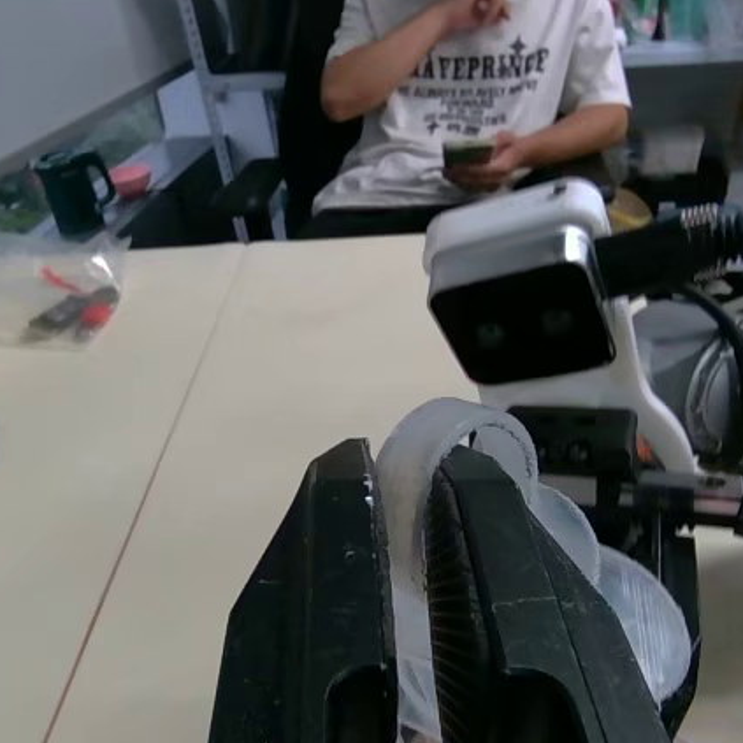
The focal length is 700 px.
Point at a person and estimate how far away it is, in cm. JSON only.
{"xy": [471, 81], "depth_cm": 117.6}
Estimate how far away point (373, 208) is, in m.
1.198
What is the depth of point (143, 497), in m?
0.469
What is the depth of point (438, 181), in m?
1.155
